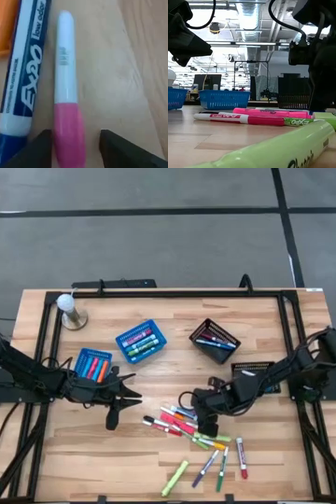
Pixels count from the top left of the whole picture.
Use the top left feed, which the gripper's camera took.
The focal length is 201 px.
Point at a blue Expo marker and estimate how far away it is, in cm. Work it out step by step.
Position in the image: (21, 70)
Edge pixels: (5, 78), (37, 83)
Size in pixels = √((37 - 5)² + (83 - 78)²) = 32 px
True size ≈ 1.6 cm
Depth = focal length × true size / size in pixels = 201 × 1.6 / 32 = 10.1 cm
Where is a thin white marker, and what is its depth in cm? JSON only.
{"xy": [66, 95], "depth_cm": 10.1}
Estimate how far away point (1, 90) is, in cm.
11.5
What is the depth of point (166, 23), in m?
0.111
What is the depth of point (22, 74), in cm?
9.8
